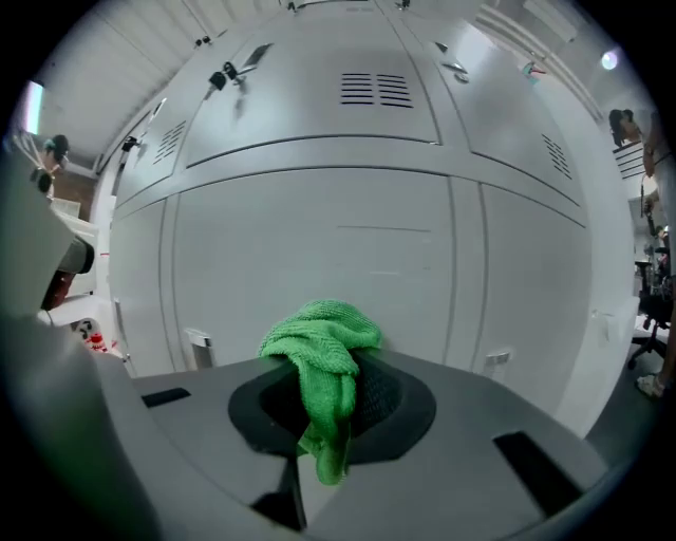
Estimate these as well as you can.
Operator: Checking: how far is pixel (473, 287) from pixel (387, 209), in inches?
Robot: Looks like 3.5 inches.
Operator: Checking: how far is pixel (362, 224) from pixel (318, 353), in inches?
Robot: Looks like 3.4 inches.
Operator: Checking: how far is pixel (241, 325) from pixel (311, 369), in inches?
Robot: Looks like 3.1 inches.
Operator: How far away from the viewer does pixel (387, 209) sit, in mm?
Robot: That's 106 millimeters.
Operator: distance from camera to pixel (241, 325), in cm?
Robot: Maybe 11.7 centimeters.
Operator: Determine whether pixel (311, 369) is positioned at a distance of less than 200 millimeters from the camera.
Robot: Yes.
